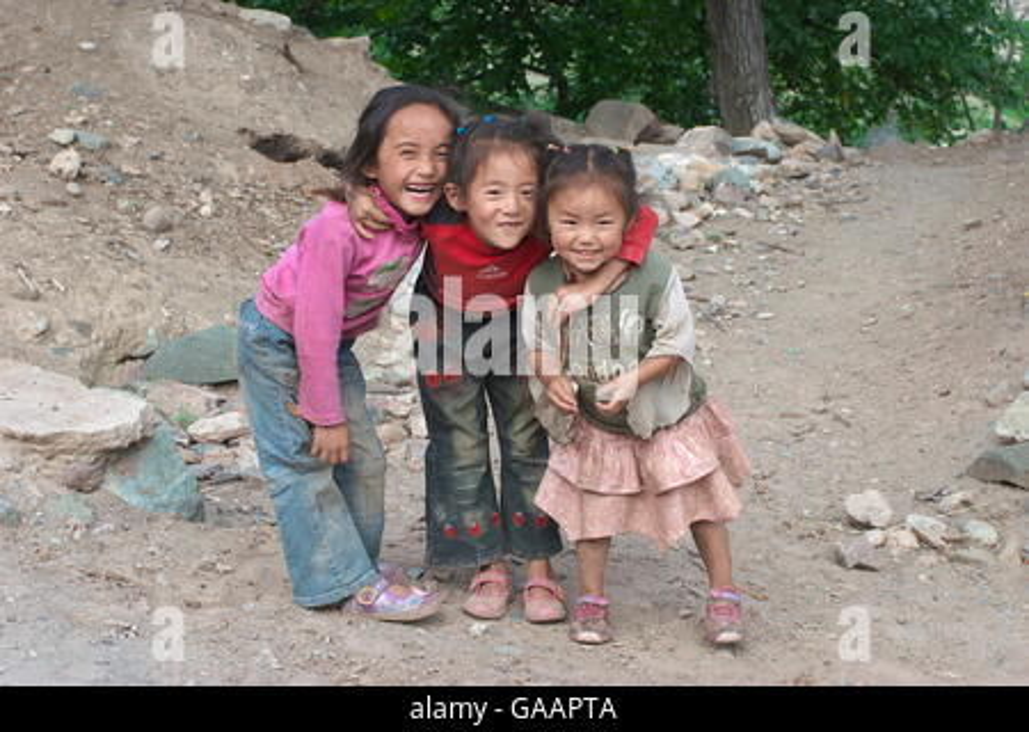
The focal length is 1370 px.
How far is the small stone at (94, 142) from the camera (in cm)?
688.9
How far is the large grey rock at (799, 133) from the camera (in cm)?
973.4
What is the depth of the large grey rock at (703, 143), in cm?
914.8
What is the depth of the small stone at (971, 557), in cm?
427.3
